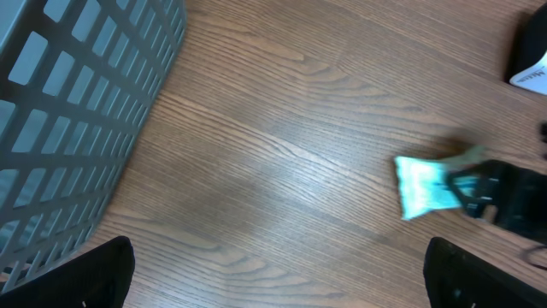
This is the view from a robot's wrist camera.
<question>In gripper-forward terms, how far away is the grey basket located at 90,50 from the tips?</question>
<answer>Around 12.2 cm.</answer>
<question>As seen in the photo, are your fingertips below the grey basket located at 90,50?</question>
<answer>Yes.</answer>
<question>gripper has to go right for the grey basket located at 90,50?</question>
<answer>No.</answer>
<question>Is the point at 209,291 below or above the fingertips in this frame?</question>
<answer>Below.</answer>
